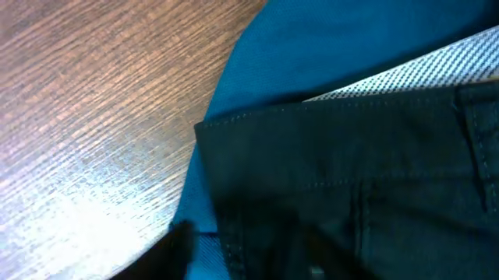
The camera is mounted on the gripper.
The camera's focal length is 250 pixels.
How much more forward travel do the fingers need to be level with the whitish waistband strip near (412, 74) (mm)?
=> 29 mm.
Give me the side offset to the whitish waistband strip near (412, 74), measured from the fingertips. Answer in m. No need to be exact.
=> Right by 0.07 m.
